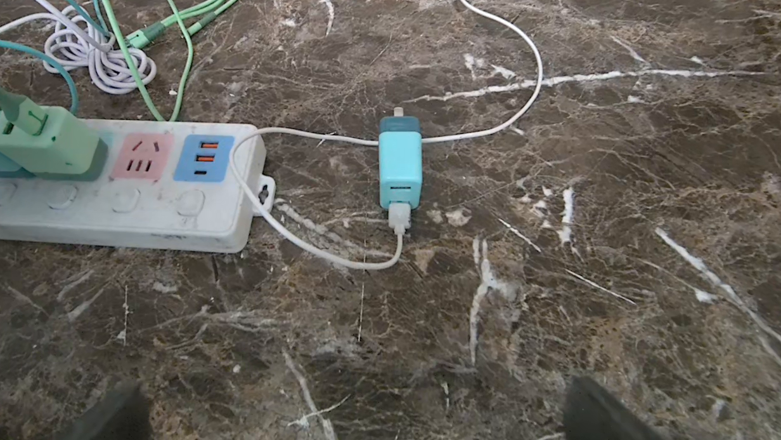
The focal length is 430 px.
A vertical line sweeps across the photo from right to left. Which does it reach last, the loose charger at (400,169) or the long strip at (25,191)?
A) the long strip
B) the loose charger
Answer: A
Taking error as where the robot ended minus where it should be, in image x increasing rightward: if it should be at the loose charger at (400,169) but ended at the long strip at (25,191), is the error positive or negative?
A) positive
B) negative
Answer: B
